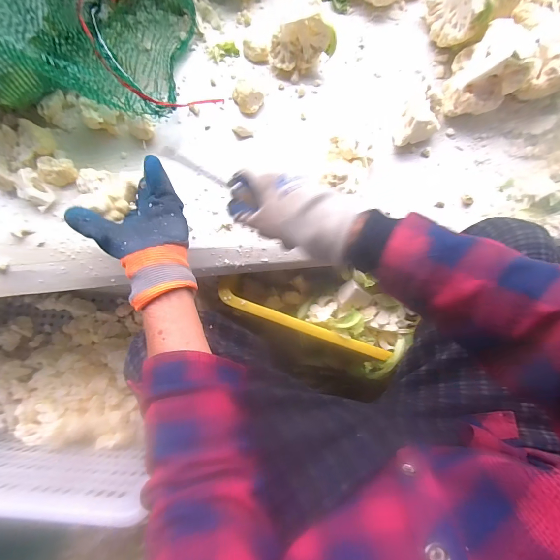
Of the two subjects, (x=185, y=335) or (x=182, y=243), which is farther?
(x=182, y=243)

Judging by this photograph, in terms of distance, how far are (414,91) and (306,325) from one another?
0.39 meters

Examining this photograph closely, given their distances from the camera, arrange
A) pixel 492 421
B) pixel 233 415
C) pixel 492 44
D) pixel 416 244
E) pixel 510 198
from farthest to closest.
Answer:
pixel 510 198
pixel 492 44
pixel 492 421
pixel 233 415
pixel 416 244

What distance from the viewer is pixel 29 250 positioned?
480 mm

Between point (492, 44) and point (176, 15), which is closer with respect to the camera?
point (492, 44)

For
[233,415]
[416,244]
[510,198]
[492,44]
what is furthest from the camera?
[510,198]

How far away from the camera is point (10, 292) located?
0.49 metres

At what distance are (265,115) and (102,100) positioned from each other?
23.0 centimetres

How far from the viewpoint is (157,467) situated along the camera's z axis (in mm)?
285

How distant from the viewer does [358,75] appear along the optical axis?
52.7 cm

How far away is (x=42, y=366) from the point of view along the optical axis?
760 mm

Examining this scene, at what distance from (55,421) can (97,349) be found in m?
0.17

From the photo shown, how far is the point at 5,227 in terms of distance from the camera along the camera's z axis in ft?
1.57

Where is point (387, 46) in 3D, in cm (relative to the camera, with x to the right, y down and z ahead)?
(18.1, -39.4, 54.1)

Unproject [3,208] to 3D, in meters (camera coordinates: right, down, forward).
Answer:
(-0.415, -0.108, 0.482)

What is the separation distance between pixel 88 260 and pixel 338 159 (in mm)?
400

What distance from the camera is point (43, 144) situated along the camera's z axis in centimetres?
47.1

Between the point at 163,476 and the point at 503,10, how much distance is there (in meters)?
0.72

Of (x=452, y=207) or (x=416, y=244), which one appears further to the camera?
(x=452, y=207)

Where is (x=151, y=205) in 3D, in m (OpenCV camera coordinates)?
(-0.162, -0.093, 0.404)

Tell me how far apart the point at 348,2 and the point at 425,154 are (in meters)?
0.29

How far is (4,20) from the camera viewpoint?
0.35 meters

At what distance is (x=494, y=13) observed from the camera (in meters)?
0.46
